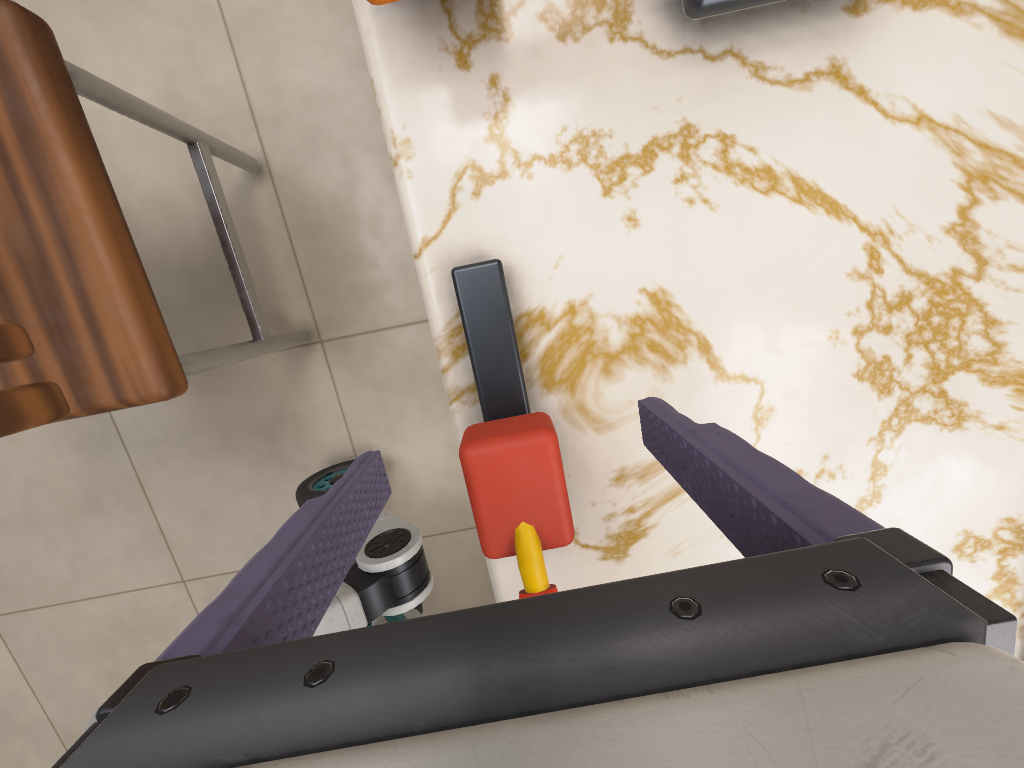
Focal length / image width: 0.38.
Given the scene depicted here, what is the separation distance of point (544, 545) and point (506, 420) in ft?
0.263

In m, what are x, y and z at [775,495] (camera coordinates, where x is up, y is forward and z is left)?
(-0.028, 0.105, -0.067)

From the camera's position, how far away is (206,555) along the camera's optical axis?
3.909 feet

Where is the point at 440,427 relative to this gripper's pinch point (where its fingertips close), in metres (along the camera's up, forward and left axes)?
(-0.086, 0.909, 0.193)

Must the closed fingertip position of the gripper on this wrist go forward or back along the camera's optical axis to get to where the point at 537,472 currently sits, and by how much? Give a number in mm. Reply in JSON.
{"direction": "forward", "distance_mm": 36}

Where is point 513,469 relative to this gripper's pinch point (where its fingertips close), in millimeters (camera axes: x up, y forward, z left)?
(-18, 35, -1)

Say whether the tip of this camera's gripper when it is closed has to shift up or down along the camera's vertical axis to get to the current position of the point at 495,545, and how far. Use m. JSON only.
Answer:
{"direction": "down", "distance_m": 0.067}

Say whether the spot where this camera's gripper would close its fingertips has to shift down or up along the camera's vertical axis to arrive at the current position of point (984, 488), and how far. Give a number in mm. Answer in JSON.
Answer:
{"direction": "down", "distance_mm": 54}

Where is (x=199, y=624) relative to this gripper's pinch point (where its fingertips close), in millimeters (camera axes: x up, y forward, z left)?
(-27, -106, 76)

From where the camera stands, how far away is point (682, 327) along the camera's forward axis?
0.994 feet

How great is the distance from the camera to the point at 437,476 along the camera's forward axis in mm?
1147

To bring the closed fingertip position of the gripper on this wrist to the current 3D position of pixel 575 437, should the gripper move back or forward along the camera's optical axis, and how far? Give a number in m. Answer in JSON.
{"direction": "forward", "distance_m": 0.115}

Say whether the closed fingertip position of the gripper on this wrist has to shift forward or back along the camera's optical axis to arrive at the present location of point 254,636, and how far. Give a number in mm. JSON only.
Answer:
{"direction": "back", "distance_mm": 106}

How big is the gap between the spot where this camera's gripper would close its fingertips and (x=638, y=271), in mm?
168

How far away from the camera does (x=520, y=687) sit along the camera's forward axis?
0.057m

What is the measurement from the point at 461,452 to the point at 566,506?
72 millimetres

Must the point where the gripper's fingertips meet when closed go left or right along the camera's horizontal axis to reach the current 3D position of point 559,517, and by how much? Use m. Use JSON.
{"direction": "right", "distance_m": 0.028}

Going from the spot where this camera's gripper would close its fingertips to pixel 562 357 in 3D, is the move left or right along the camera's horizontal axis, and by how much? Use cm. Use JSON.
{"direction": "right", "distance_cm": 3.7}

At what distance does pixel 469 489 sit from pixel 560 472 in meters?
0.055

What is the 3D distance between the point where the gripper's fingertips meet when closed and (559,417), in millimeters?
117
